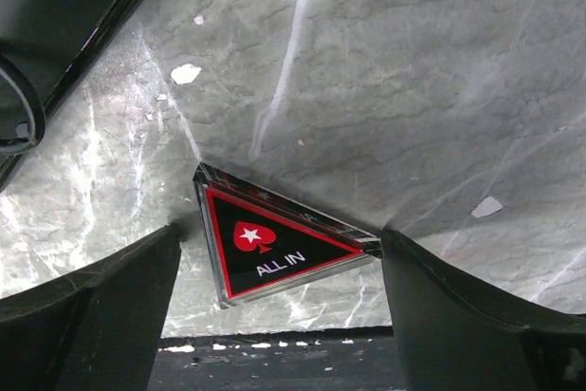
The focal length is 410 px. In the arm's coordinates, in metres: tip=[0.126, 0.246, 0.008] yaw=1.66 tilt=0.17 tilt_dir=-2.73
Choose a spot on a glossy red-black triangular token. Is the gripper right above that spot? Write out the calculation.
Glossy red-black triangular token: pixel (271, 251)
Going straight down, the gripper lands at: (278, 235)
Offset right in the image ~ -0.002 m
Offset up in the image ~ -0.003 m
Image right, in the arm's axes = (cos(yaw), sin(yaw)) = (cos(1.66), sin(1.66)) = (-0.089, 0.996)
Image up, in the arm's axes = (-sin(yaw), cos(yaw)) = (-0.996, -0.089)
Move = offset right * image right + offset up * image up = -0.002 * (-0.089, 0.996) + (-0.003) * (-0.996, -0.089) = (0.003, -0.002) m
Target = tip + move = (0.126, 0.246) + (0.003, -0.002) = (0.129, 0.244) m
Distance to move = sqrt(0.003**2 + (-0.002)**2) = 0.004 m
Lined up (within 0.02 m)? 0.004 < 0.02, so yes
